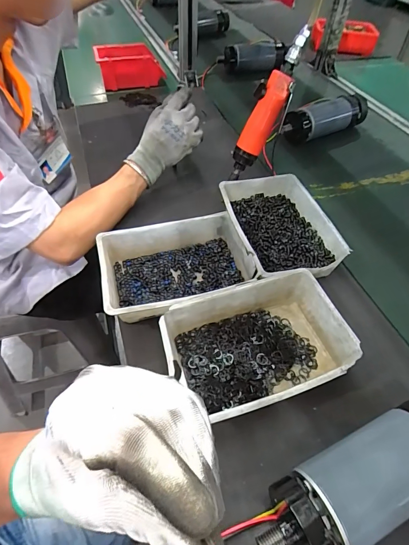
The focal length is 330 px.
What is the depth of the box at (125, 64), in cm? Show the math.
Edge pixels: (100, 72), (165, 73)
Physical size parallel to the image plane ~ 18.1 cm
Size in pixels = sqrt((165 - 100)**2 + (73 - 72)**2) = 65 px
Depth = focal length * physical size / size in pixels = 330 * 18.1 / 65 = 91.9 cm
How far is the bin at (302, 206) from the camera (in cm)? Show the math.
Edge pixels: (264, 177), (317, 278)
Physical size parallel to the image plane ~ 18.2 cm
Size in pixels = sqrt((317 - 264)**2 + (278 - 177)**2) = 114 px
Depth = focal length * physical size / size in pixels = 330 * 18.2 / 114 = 52.7 cm
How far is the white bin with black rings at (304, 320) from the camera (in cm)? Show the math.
Edge pixels: (168, 373), (342, 317)
Physical size parallel to the image plane ~ 21.8 cm
Size in pixels = sqrt((342 - 168)**2 + (373 - 317)**2) = 183 px
Depth = focal length * physical size / size in pixels = 330 * 21.8 / 183 = 39.3 cm
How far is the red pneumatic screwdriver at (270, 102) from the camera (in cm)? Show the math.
Edge pixels: (310, 26), (233, 180)
Physical size parallel to the image plane ~ 27.4 cm
Size in pixels = sqrt((310 - 233)**2 + (180 - 26)**2) = 172 px
Depth = focal length * physical size / size in pixels = 330 * 27.4 / 172 = 52.6 cm
